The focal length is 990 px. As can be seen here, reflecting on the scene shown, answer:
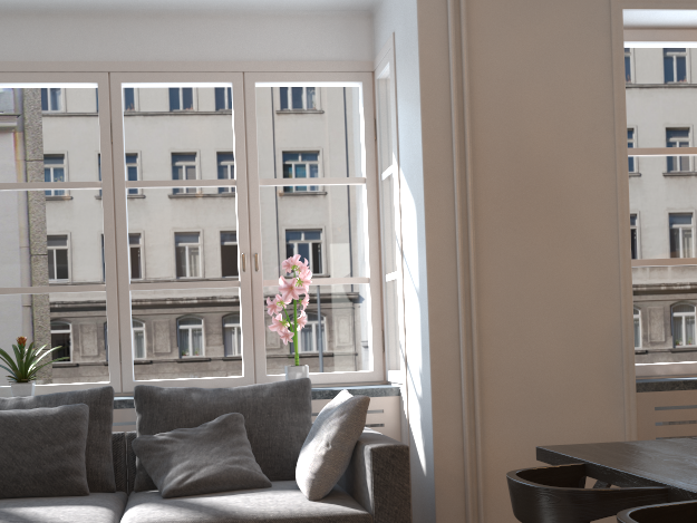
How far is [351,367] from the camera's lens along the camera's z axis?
57385 mm

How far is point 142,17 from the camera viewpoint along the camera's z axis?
5.19 metres

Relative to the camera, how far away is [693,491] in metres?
2.26

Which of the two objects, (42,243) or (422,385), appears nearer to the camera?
(422,385)

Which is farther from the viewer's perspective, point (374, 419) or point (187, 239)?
point (187, 239)

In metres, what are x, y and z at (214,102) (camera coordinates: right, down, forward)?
(-8.01, -9.46, 59.76)

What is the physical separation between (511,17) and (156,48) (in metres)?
1.84

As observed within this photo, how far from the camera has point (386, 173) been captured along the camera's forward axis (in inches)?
202

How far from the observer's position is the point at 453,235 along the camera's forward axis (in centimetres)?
438

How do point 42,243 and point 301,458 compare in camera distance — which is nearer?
point 301,458

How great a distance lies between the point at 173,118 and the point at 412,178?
5688 cm

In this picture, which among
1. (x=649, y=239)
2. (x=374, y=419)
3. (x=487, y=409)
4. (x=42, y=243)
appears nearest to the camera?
(x=487, y=409)

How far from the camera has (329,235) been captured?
58501mm

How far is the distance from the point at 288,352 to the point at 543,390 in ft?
177

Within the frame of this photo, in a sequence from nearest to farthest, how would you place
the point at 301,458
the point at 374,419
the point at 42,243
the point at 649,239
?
1. the point at 301,458
2. the point at 374,419
3. the point at 649,239
4. the point at 42,243

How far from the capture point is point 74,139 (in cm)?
5989

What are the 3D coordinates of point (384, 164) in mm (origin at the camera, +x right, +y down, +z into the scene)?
(580, -1576, 16414)

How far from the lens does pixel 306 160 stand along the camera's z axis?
59.1 m

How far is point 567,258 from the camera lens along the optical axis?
4457mm

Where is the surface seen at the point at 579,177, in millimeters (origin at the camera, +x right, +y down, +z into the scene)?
(1031, -369, 4498)

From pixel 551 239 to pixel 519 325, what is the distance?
0.41 meters

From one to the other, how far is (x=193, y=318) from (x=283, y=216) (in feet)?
26.6

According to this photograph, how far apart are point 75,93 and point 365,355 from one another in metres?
23.5
